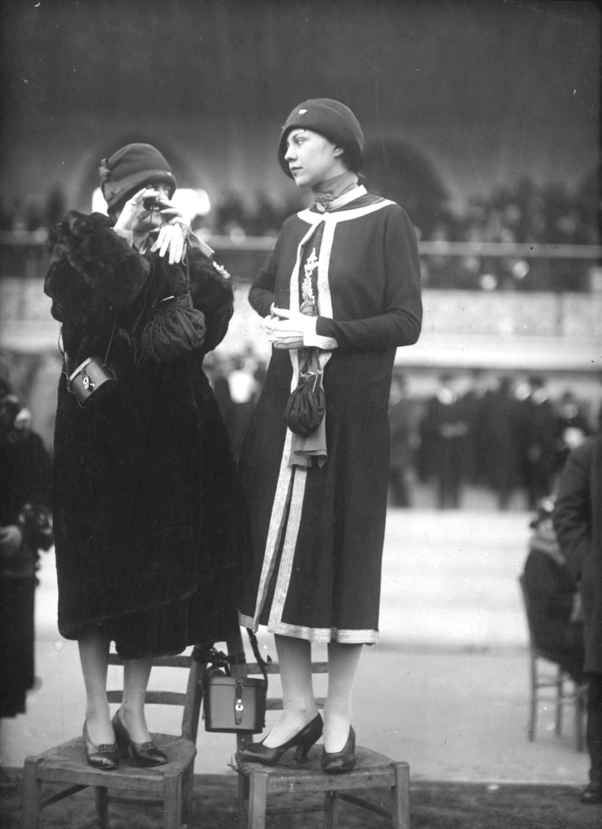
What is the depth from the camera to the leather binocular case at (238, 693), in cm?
329.5
